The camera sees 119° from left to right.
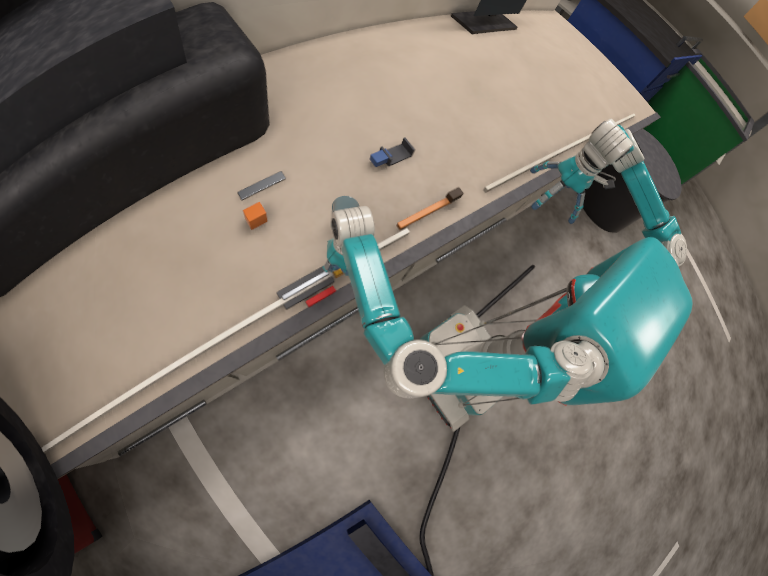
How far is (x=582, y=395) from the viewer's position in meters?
0.749

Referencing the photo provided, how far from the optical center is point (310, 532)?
1508 mm

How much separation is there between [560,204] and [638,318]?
201.4 centimetres

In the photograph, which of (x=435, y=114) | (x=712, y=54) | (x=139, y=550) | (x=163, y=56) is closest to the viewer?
(x=163, y=56)

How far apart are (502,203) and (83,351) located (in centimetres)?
129.0

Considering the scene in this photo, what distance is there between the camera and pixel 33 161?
1.805 feet

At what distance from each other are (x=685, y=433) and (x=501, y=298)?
2046 mm

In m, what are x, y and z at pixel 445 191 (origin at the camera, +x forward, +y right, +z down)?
(1.073, 0.185, -0.290)

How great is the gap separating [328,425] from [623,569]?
7.811ft

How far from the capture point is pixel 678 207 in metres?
2.835

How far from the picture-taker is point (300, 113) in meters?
1.062

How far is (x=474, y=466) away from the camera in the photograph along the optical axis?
176.2cm

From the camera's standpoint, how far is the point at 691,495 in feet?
6.400

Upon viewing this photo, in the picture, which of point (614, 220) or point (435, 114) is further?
point (614, 220)

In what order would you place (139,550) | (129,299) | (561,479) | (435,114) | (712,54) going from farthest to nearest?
1. (712,54)
2. (561,479)
3. (139,550)
4. (435,114)
5. (129,299)

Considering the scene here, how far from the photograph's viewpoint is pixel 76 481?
4.235 feet

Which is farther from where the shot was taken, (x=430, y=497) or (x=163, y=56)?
(x=430, y=497)

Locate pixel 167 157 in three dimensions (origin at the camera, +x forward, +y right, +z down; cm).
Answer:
(81.9, -57.2, -34.5)

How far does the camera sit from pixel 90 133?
60.9cm

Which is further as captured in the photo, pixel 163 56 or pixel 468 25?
pixel 468 25

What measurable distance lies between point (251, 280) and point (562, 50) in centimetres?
193.5

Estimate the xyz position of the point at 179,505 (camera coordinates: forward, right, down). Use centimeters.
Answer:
(140.9, -101.0, 107.5)

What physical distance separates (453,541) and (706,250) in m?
3.621
